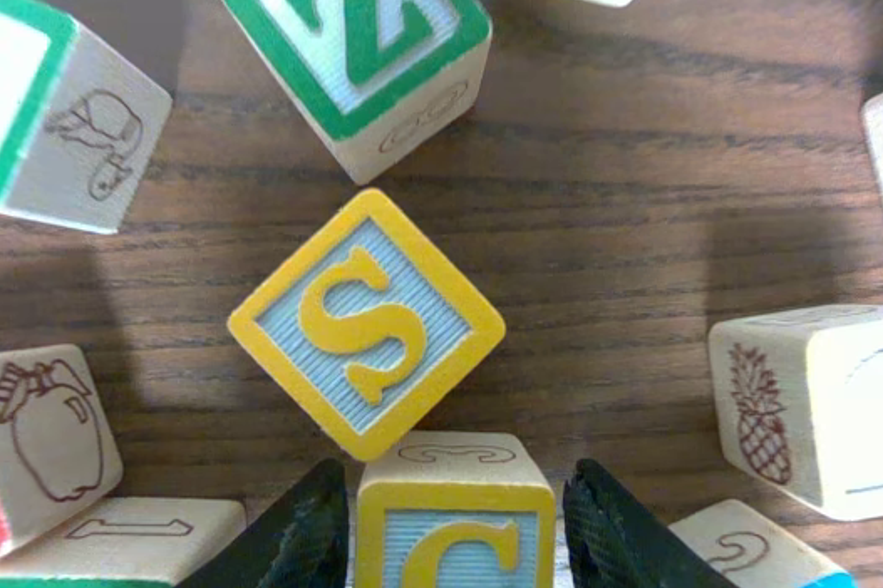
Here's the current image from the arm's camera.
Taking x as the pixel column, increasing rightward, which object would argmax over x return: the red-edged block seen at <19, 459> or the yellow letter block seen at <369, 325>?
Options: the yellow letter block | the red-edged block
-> the yellow letter block
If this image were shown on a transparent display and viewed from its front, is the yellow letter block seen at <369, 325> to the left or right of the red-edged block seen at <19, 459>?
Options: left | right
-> right
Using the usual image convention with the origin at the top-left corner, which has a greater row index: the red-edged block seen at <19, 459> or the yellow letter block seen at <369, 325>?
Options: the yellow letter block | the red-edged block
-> the red-edged block
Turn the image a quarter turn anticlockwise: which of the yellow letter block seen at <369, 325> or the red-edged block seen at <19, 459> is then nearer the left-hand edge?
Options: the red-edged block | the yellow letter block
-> the yellow letter block
